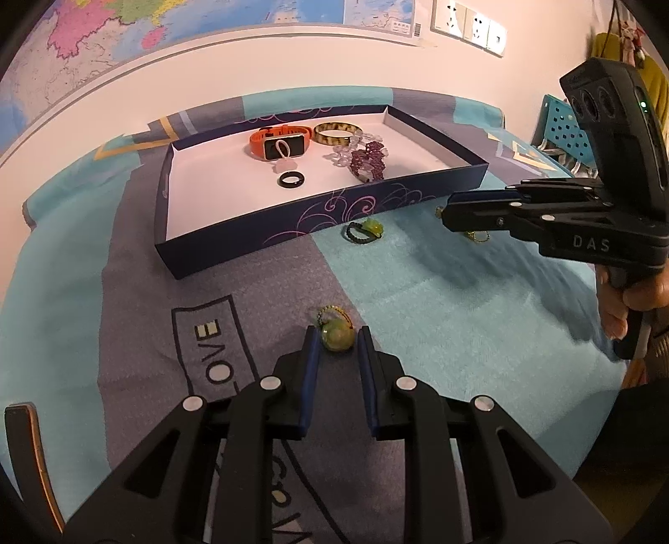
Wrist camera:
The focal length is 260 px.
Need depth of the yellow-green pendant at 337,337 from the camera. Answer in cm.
12.1 cm.

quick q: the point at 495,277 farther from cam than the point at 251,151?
No.

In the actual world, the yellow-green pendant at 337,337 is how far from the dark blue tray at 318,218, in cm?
8.3 cm.

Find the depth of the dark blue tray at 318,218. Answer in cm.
16.8 cm.

